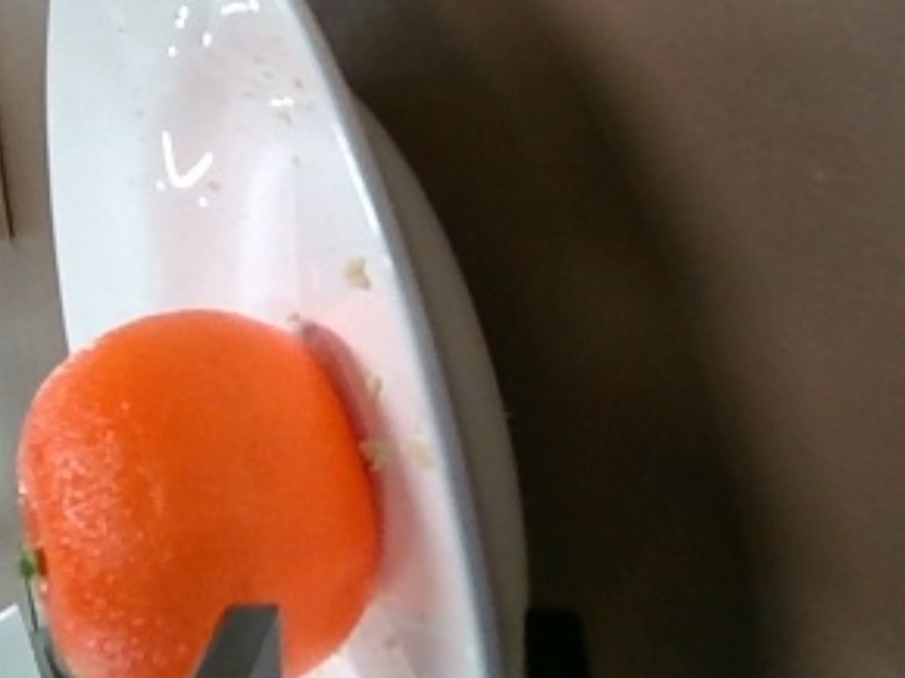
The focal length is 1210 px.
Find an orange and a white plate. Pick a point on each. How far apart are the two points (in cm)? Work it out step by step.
Orange: pixel (195, 479), depth ~ 20.1 cm
White plate: pixel (220, 173), depth ~ 25.9 cm
Difference across the image ~ 5.5 cm
Depth difference = 25.9 - 20.1 = 5.8 cm
Straight-line distance = sqrt(difference across the image**2 + depth difference**2) = sqrt(5.5**2 + 5.8**2) = 8.0 cm
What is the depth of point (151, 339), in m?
0.219
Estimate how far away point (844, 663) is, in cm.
13.3
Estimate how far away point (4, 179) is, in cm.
62.7
